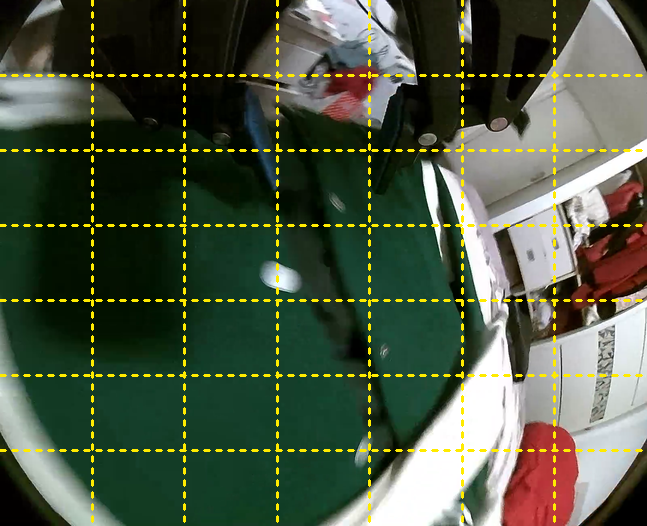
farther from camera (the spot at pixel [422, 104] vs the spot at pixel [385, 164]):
the spot at pixel [385, 164]
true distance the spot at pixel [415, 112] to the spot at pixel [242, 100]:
2 inches
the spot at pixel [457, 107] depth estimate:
2 inches
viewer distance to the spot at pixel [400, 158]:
4 inches
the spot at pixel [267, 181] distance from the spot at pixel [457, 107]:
3 inches
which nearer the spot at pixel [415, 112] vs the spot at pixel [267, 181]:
the spot at pixel [415, 112]
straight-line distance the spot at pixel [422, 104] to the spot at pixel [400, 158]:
1 inch
